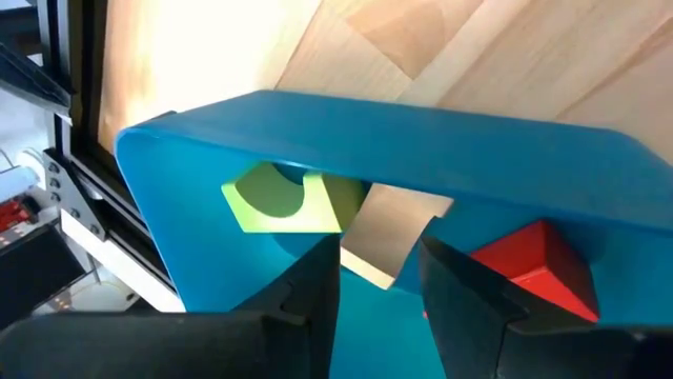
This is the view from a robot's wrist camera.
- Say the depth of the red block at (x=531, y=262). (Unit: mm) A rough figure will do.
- Roughly 123 mm
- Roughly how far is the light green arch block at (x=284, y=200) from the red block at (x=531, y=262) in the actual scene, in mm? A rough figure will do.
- Roughly 108 mm
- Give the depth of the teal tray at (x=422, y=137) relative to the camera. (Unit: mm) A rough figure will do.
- Roughly 106 mm
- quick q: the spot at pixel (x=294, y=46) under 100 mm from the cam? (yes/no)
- No
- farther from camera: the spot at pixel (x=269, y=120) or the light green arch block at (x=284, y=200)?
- The light green arch block at (x=284, y=200)
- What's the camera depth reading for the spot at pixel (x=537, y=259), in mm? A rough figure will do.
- Roughly 122 mm
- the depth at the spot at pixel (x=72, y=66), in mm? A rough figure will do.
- Roughly 186 mm
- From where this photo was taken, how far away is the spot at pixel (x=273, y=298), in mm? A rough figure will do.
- Roughly 65 mm
